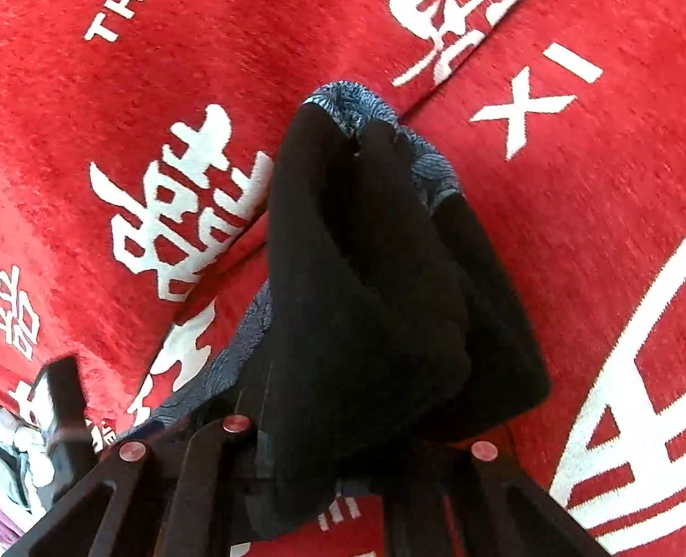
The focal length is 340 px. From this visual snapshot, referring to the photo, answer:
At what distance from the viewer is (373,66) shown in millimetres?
222

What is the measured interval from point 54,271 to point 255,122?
11.41 inches

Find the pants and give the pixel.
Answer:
(369, 283)

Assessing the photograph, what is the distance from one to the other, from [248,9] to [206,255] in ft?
0.785

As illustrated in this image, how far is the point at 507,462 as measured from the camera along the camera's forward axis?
6.7 cm

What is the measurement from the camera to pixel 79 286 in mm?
301

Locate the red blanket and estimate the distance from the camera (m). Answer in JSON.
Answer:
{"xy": [588, 228], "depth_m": 0.150}

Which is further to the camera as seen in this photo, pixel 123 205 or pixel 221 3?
pixel 123 205

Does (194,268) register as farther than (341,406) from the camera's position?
Yes

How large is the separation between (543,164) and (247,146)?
0.751 ft

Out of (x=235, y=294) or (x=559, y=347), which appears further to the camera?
(x=235, y=294)

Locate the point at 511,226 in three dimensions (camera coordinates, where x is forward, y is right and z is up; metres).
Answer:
(0.190, 0.105, 0.031)

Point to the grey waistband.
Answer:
(352, 107)

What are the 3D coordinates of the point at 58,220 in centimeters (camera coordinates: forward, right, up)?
(25.0, -28.5, 5.8)

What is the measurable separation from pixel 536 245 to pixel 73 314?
0.479 metres

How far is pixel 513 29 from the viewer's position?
0.660ft

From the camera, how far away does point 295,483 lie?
0.075 metres

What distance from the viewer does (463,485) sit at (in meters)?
0.068

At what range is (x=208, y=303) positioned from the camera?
36.2cm

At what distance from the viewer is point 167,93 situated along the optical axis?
0.738 feet
